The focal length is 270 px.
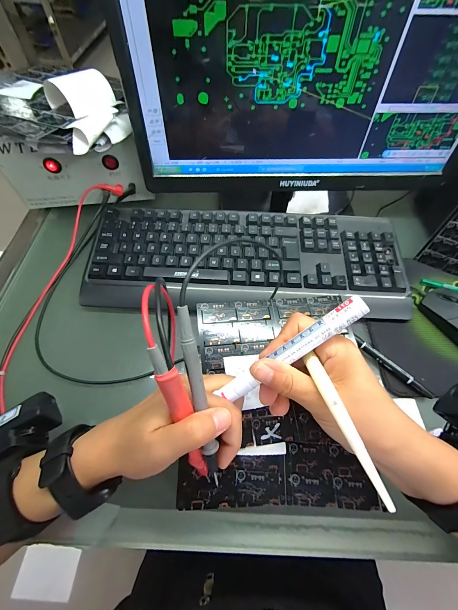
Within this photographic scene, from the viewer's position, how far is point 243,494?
0.742 ft

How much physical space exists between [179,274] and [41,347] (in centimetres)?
18.6

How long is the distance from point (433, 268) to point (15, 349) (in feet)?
1.92

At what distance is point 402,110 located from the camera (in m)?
0.32

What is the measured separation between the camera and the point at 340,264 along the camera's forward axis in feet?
1.21

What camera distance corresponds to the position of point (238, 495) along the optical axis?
22.6 cm

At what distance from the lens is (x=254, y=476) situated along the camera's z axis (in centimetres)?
23.3

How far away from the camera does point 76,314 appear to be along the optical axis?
346 mm

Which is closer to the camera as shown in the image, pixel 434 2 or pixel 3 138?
pixel 434 2

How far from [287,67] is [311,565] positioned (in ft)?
2.10

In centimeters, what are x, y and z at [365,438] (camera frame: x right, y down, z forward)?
(8.9, 8.7, 17.5)

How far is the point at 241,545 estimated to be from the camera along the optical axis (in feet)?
0.81

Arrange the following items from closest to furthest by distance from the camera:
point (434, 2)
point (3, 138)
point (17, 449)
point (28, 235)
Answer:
point (17, 449) < point (434, 2) < point (3, 138) < point (28, 235)

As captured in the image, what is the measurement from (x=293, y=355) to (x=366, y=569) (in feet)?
1.52

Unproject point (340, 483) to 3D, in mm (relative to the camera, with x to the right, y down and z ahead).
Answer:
(96, 155, 233)

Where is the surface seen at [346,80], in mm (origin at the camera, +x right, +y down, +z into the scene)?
(131, -251, 301)

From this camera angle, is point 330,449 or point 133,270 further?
point 133,270

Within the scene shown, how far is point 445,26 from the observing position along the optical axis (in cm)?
27.1

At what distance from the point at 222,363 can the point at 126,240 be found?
8.99 inches

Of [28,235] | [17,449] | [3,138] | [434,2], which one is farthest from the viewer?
[28,235]

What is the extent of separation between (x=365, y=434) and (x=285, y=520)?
150mm

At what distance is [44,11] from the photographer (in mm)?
1617
